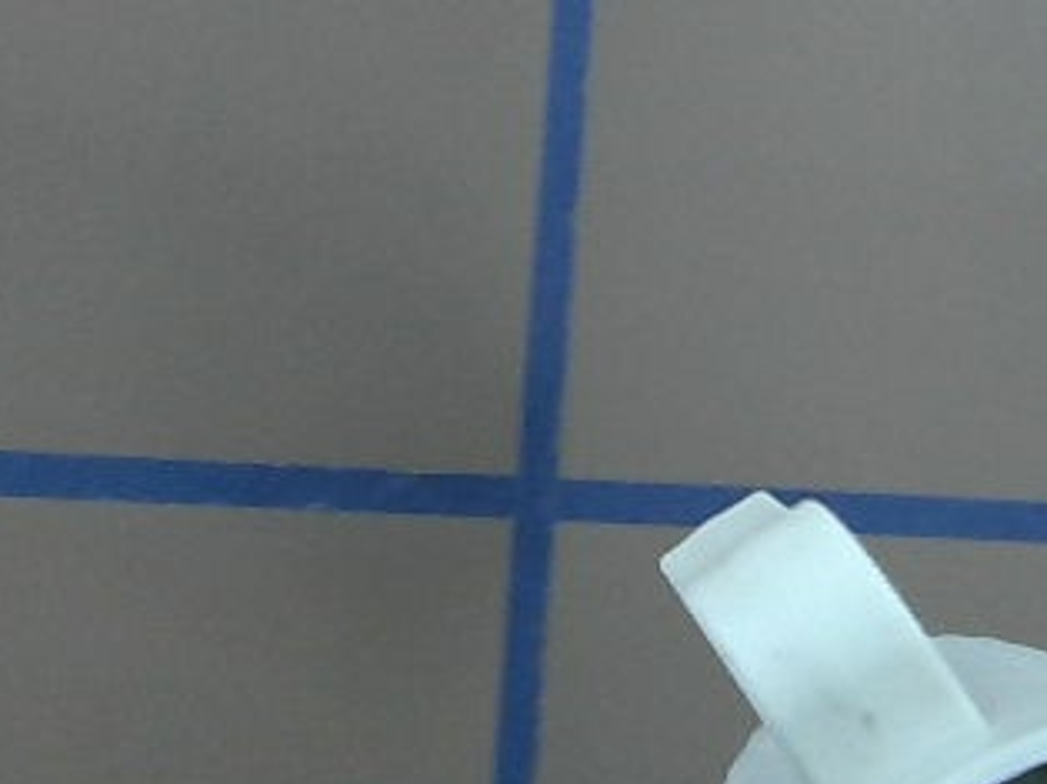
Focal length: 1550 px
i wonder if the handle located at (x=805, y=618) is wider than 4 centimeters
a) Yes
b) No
b
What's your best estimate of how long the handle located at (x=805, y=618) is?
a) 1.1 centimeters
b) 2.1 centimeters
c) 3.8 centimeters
c
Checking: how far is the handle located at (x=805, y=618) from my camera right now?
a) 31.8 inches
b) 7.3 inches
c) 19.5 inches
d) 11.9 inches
b
